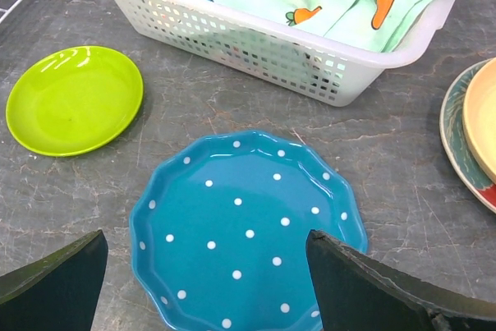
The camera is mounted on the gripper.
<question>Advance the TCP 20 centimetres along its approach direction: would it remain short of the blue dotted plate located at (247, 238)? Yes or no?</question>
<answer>No.</answer>
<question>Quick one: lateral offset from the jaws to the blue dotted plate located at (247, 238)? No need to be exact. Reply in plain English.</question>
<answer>To be in line with the blue dotted plate located at (247, 238), the fingertips should slide 0.03 metres right.</answer>
